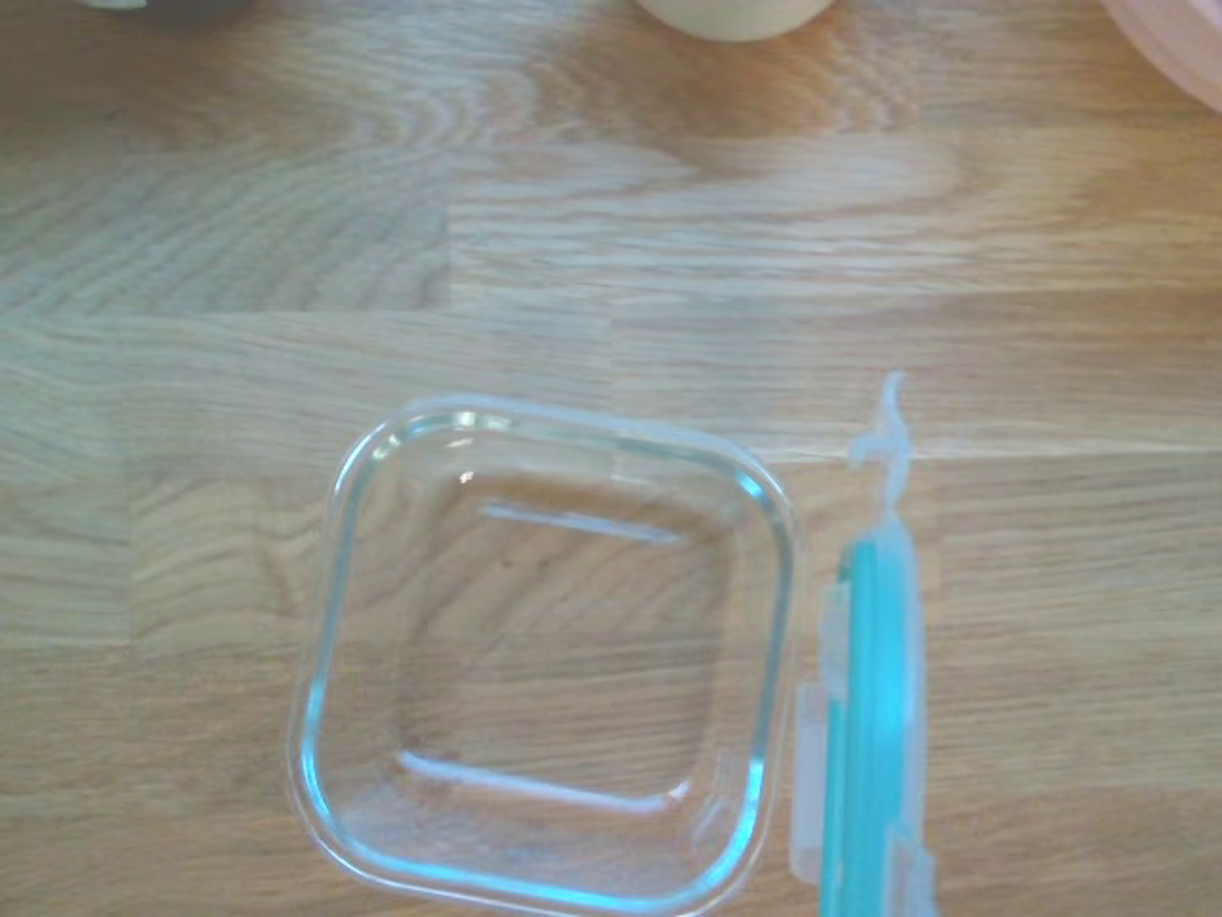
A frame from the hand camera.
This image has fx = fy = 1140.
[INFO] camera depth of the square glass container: 354 mm.
